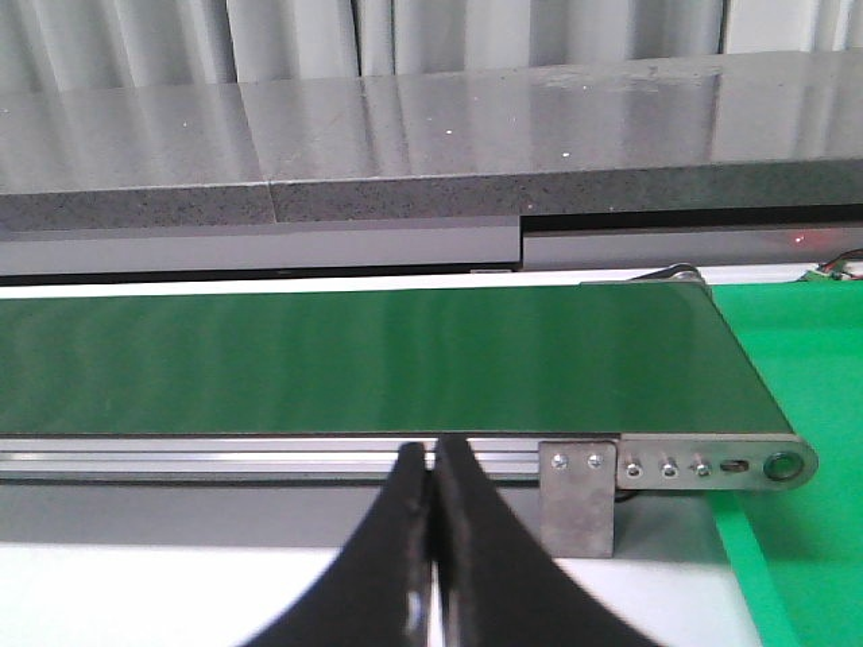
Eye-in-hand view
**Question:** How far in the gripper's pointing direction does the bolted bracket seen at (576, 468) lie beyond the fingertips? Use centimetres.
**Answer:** Approximately 15.6 centimetres.

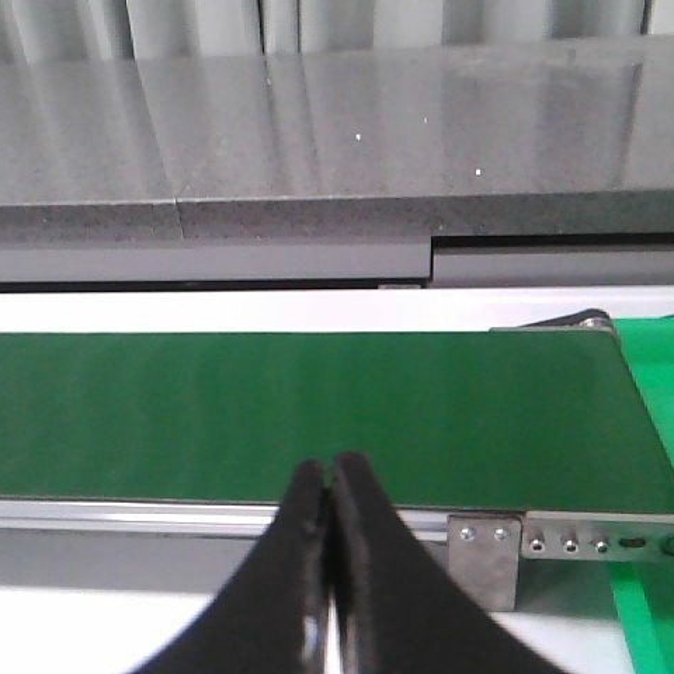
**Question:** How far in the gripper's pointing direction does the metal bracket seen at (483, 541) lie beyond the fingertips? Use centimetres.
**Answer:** Approximately 17.4 centimetres.

